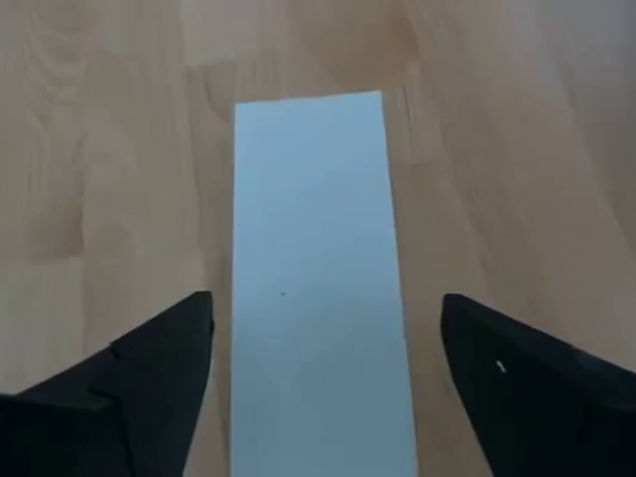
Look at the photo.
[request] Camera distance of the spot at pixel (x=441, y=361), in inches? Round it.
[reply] Around 6 inches.
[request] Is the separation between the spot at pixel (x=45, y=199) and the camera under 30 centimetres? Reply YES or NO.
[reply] YES
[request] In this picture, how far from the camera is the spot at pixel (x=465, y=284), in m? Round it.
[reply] Somewhere near 0.15 metres.
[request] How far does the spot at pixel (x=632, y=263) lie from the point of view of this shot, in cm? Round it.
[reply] The depth is 15 centimetres.
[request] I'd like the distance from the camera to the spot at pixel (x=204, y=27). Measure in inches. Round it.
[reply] 8 inches.
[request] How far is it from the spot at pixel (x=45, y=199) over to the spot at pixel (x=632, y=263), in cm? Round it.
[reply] approx 22 centimetres
